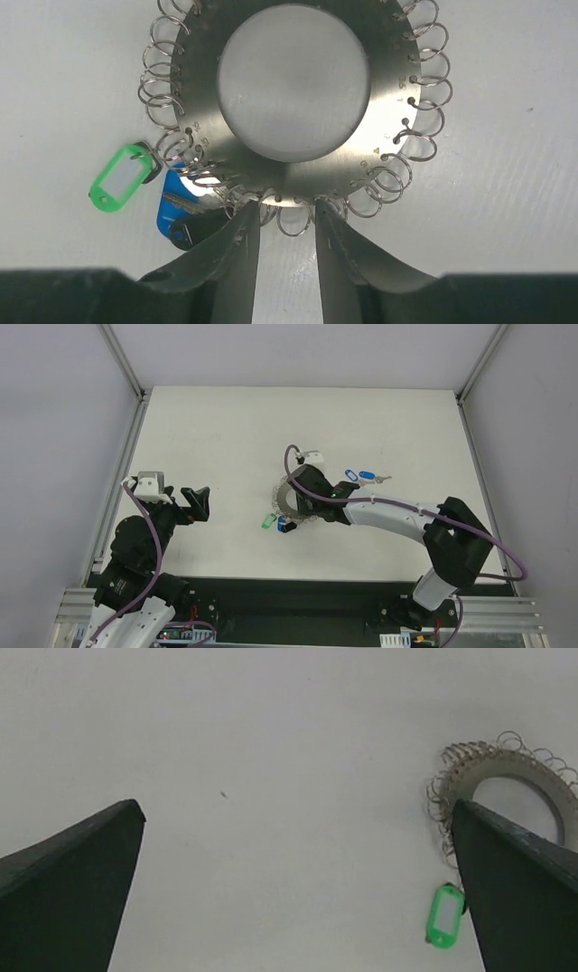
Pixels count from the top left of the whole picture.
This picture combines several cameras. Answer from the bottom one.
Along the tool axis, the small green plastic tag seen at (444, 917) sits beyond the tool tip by 7.0 centimetres.
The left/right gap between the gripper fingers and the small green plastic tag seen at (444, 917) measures 10.9 centimetres right.
